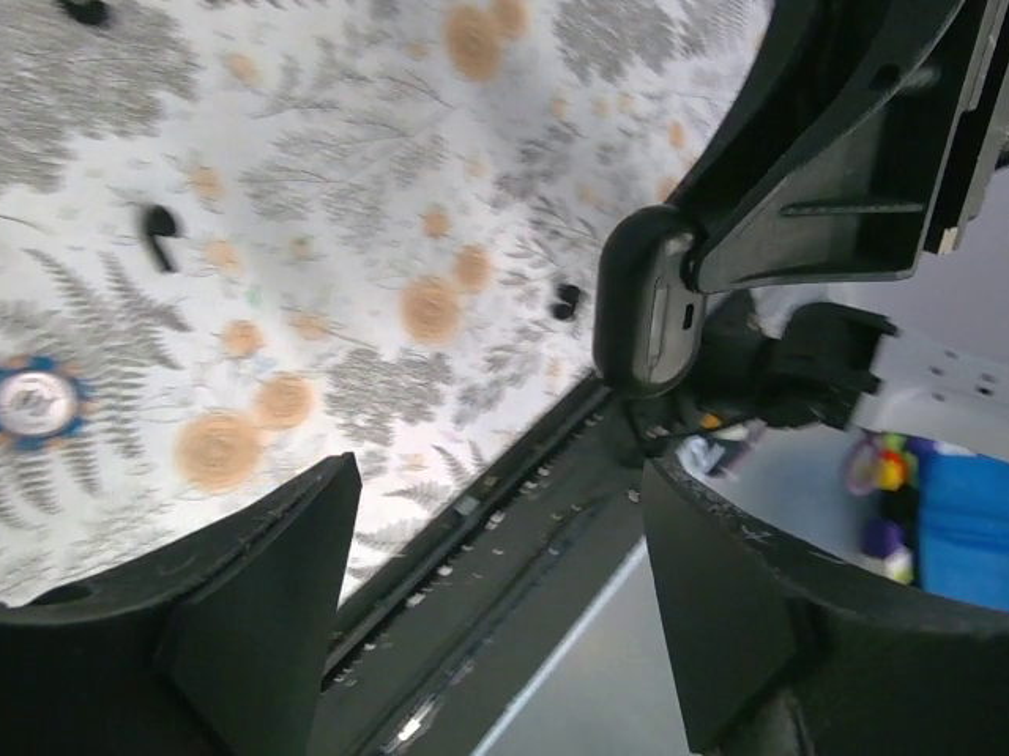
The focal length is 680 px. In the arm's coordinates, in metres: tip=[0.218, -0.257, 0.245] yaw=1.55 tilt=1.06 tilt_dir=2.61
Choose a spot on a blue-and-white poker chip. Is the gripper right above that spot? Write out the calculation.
Blue-and-white poker chip: pixel (32, 392)
Going straight down, the gripper lands at: (185, 419)
Gap right in the image ≈ -0.061 m
Gap up in the image ≈ 0.014 m
Image right, in the arm's axes = (cos(yaw), sin(yaw)) = (cos(1.55), sin(1.55)) = (0.021, 1.000)
Image up, in the arm's axes = (-sin(yaw), cos(yaw)) = (-1.000, 0.021)
Move = gap right × image right + gap up × image up = -0.061 × (0.021, 1.000) + 0.014 × (-1.000, 0.021) = (-0.015, -0.061) m
Goal = tip + move = (0.218, -0.257) + (-0.015, -0.061) = (0.203, -0.318) m
Length of the move = √((-0.015)² + (-0.061)²) = 0.063 m
Lined up (within 0.02 m)? 0.063 ≥ 0.02, so no
